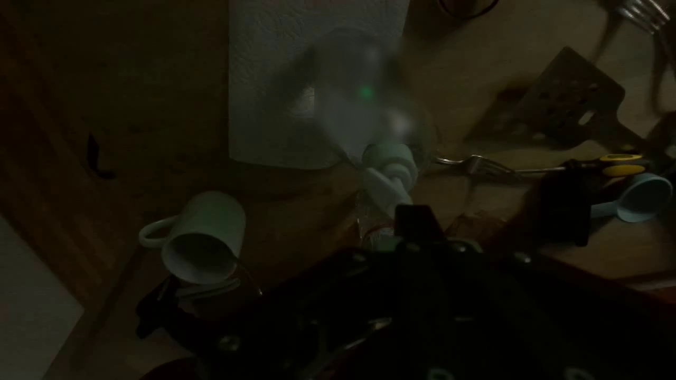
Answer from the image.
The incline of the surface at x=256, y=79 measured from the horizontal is 2°.
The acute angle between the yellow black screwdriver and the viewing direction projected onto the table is 89°.
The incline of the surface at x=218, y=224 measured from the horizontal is 85°.
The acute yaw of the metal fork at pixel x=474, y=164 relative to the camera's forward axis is 71°.
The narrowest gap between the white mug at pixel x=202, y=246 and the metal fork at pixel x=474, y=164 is 9.6 inches.
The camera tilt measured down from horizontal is 56°.
